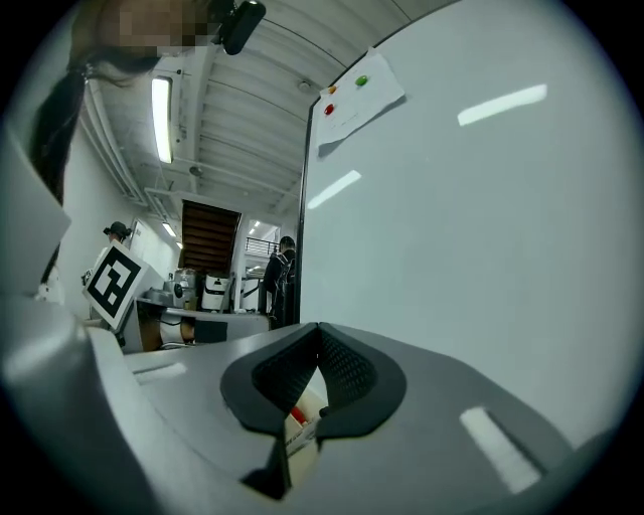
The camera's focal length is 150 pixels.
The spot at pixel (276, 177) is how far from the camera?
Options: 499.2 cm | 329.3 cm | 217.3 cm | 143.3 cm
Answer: 217.3 cm
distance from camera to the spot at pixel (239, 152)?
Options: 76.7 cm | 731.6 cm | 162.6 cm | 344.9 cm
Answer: 162.6 cm
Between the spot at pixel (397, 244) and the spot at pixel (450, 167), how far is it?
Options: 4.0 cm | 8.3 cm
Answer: 8.3 cm
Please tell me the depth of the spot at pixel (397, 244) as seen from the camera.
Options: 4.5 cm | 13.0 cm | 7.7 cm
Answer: 13.0 cm
